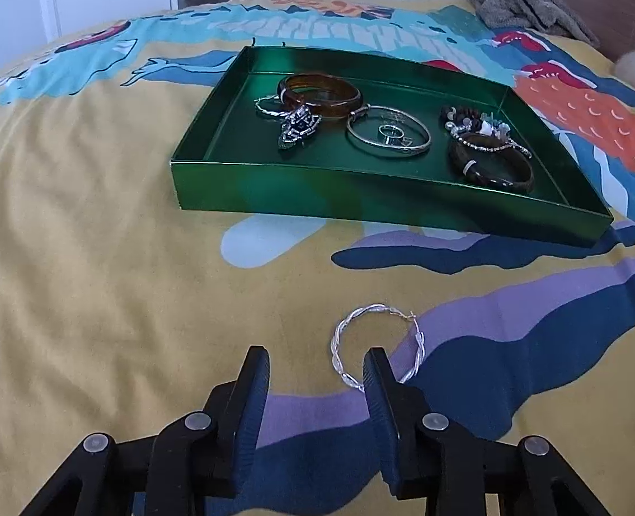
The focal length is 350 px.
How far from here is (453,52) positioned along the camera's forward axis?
465 mm

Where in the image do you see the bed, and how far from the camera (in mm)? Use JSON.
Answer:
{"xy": [28, 276], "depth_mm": 151}

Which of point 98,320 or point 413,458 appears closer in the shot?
point 413,458

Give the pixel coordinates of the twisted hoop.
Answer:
(334, 353)

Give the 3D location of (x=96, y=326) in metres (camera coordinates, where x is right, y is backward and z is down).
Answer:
(-0.107, -0.140, 0.033)

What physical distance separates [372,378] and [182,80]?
0.34 metres

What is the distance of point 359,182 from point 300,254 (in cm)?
4.9

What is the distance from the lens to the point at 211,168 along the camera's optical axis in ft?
0.55

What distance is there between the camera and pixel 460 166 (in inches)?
9.28

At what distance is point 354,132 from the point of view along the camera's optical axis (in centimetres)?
24.4

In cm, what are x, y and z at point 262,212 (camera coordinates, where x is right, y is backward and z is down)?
(-3.1, -19.1, -2.6)

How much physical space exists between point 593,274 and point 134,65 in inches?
20.81

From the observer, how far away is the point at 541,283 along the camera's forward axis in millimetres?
177

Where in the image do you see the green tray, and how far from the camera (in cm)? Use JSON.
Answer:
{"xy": [364, 197], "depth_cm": 18.3}

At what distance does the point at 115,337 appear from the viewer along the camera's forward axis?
0.14 meters

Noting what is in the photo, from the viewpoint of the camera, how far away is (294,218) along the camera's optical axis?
19.0 cm

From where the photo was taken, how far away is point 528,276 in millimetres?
179

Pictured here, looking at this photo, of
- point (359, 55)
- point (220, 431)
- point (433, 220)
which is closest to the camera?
point (220, 431)

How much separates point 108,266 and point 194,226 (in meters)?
0.05

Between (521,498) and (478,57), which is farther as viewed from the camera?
(478,57)
